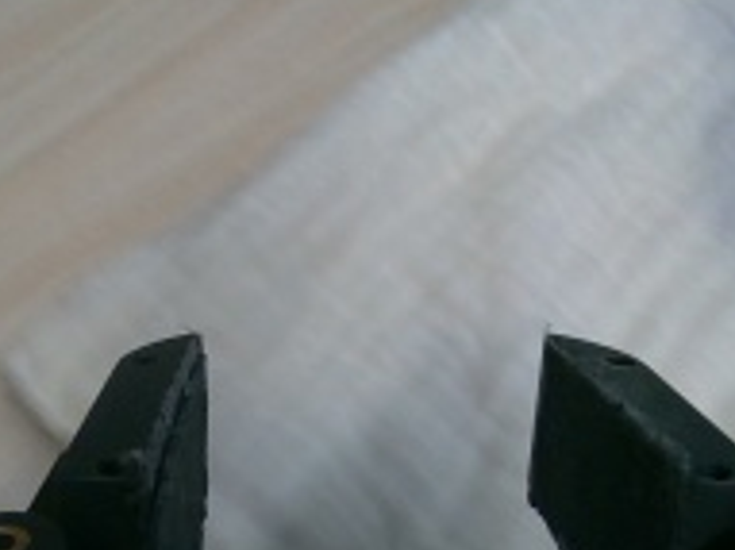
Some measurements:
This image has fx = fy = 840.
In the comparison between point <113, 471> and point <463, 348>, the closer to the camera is point <113, 471>.
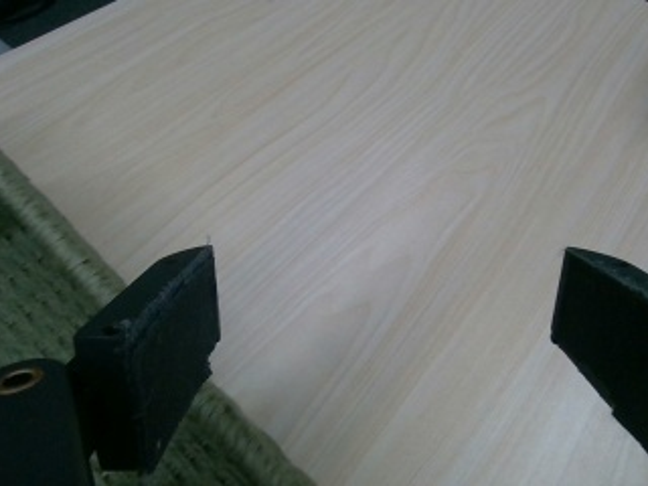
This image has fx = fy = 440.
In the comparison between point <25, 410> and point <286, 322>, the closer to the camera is point <25, 410>.
